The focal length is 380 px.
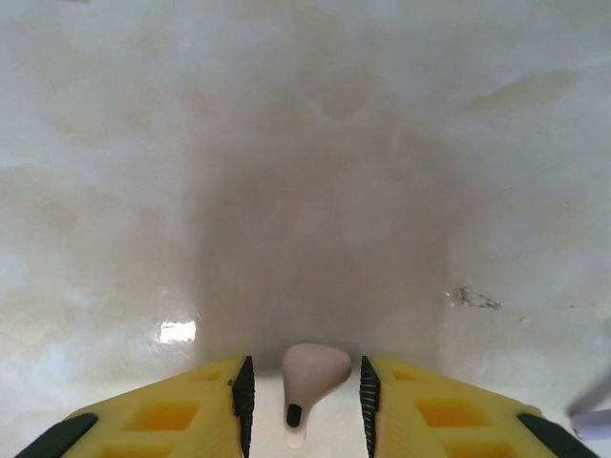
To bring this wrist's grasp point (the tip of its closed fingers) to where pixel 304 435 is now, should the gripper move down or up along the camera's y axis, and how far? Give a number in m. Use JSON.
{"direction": "down", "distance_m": 0.017}

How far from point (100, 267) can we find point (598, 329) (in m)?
0.123

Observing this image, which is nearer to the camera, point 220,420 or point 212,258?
point 220,420

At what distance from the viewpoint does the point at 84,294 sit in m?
0.093

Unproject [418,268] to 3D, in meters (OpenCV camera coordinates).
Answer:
(0.026, 0.008, 0.088)

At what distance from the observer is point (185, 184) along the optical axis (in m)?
0.084

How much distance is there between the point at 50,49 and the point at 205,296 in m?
0.063

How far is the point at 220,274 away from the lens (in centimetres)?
9.0

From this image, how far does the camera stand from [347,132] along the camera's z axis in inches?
3.14

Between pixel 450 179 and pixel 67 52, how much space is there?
0.085 metres

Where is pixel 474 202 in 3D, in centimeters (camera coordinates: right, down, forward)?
(3.7, -0.7, 8.3)

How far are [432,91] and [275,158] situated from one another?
1.40 inches

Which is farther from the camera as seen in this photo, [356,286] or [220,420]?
[356,286]

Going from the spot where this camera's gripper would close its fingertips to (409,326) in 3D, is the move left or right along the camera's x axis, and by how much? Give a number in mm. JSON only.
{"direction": "right", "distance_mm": 25}

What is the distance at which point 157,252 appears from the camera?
0.089 metres

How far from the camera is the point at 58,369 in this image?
100 mm

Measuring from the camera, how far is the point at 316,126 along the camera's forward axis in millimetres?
80

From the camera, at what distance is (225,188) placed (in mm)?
84

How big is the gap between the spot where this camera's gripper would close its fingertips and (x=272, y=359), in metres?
0.010

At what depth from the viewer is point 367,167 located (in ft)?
0.268

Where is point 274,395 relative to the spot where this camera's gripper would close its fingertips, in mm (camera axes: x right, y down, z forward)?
(-9, 8, 7)

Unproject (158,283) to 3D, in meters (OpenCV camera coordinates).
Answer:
(-0.036, 0.012, 0.092)

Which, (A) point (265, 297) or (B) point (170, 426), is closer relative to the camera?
(B) point (170, 426)

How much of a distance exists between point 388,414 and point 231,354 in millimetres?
44
